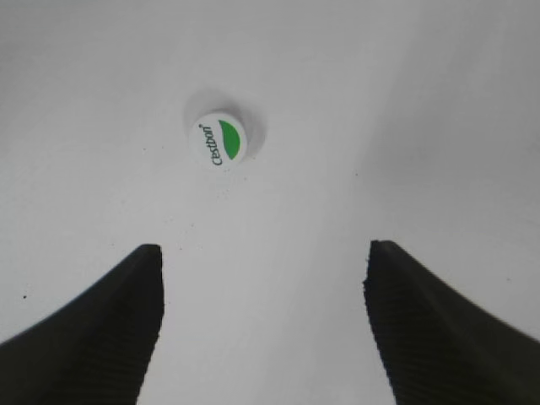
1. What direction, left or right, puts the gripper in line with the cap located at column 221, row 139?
left
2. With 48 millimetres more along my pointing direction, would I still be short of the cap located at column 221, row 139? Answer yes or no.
yes
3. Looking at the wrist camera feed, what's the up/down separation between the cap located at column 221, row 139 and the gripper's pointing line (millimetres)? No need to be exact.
up: 10
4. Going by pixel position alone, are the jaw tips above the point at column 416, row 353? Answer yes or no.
yes
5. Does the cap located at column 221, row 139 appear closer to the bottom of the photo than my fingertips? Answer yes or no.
no
